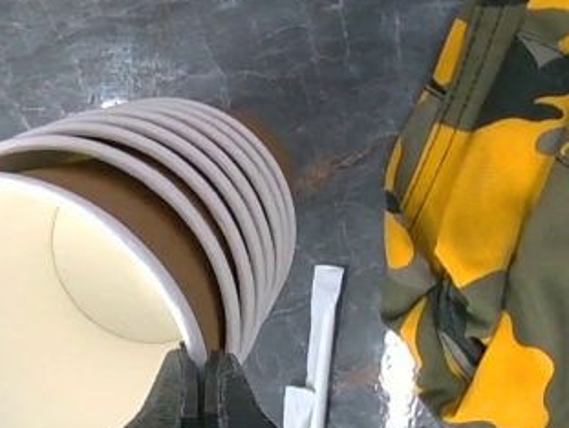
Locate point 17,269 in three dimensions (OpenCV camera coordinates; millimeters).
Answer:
(-76, 16, 197)

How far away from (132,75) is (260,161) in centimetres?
14.0

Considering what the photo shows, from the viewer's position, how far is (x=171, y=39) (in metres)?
0.326

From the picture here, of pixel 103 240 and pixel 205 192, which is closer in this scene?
pixel 205 192

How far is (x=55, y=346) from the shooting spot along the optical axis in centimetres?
20.1

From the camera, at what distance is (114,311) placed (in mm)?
216

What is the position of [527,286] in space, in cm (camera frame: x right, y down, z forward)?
(9.8, 3.0, 29.8)

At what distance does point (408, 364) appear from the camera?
1.119 ft

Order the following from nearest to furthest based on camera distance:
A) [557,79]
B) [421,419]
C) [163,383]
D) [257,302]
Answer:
1. [163,383]
2. [257,302]
3. [557,79]
4. [421,419]

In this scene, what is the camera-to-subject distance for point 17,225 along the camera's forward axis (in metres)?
0.192

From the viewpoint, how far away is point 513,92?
298mm

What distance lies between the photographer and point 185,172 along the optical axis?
0.169 meters

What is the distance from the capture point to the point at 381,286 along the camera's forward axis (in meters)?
0.335

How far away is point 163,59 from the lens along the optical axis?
329mm

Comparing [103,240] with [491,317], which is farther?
[491,317]

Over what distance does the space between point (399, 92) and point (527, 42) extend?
53 millimetres

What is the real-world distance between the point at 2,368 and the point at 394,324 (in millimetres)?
181

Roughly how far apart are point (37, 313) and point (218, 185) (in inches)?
2.72

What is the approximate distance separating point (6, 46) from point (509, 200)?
0.787ft

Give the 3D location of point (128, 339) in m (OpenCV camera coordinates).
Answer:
(-0.049, 0.039, 0.218)

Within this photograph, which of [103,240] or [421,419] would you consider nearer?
[103,240]

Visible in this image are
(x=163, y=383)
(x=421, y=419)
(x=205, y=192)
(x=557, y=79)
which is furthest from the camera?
(x=421, y=419)

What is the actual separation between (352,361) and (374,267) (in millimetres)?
48
